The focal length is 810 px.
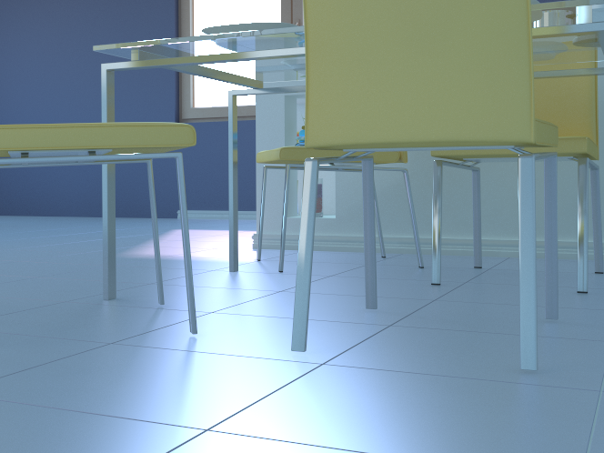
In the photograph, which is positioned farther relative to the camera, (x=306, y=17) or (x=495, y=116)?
(x=306, y=17)

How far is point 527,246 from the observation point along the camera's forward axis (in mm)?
1191

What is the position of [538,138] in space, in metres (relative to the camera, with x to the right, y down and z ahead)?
(0.37, -0.14, 1.26)

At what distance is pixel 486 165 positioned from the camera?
9.61 feet

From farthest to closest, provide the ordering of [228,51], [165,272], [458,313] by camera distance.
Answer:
[165,272] → [228,51] → [458,313]

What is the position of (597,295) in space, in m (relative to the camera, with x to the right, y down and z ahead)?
(0.70, 0.16, 1.96)

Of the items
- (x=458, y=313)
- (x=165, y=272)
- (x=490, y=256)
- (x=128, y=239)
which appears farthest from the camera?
(x=128, y=239)

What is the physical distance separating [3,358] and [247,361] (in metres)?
0.39

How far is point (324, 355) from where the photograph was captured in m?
1.29

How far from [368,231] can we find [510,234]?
1355 millimetres

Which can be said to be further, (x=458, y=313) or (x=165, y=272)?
(x=165, y=272)

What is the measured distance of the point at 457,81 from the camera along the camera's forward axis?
1.22m

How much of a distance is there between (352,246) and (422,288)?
3.49 ft

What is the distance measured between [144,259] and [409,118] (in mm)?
1792

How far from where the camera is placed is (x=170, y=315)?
1672mm

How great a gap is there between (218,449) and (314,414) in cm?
16

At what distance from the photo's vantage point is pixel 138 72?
19.9ft

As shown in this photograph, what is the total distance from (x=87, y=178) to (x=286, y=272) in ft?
13.9

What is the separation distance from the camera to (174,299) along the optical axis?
189cm

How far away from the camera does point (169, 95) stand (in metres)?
5.97

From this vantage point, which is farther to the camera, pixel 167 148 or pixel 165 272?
pixel 165 272

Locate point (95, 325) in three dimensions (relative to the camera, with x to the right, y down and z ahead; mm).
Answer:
(-400, 191, 1555)

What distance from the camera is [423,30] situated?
1221mm
